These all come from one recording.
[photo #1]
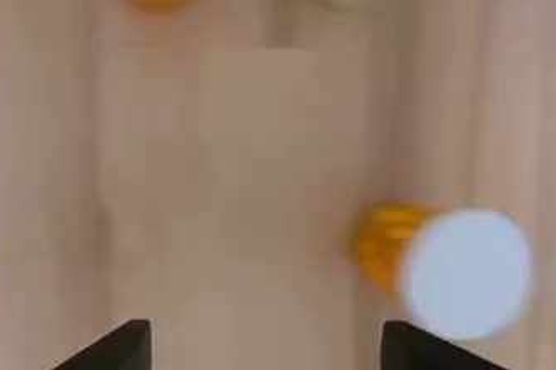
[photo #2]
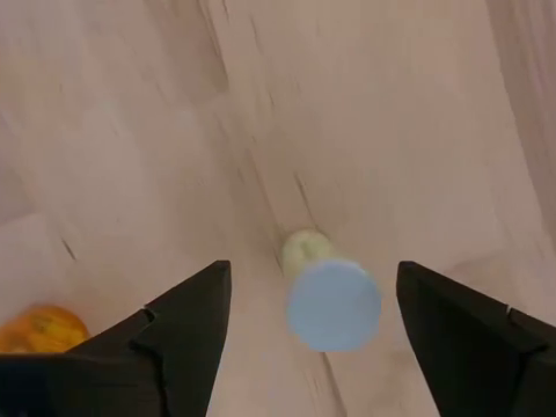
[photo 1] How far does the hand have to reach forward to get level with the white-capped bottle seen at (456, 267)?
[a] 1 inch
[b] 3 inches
[b] 3 inches
